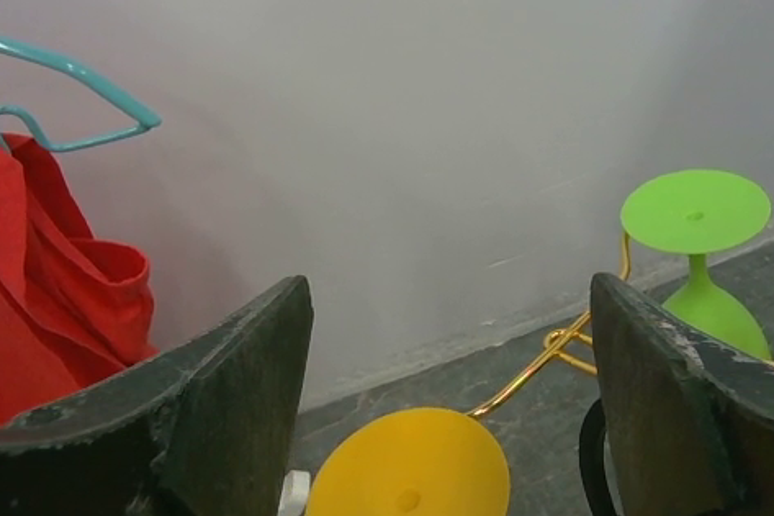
Which direction, left or right, do you sweep the green disc to get it farther from the gripper, as the camera sees it?
A) left
B) right
Answer: B) right
From the camera's view, to sweep the green disc away from the gripper, do you sweep to the right?
A) no
B) yes
Answer: B) yes
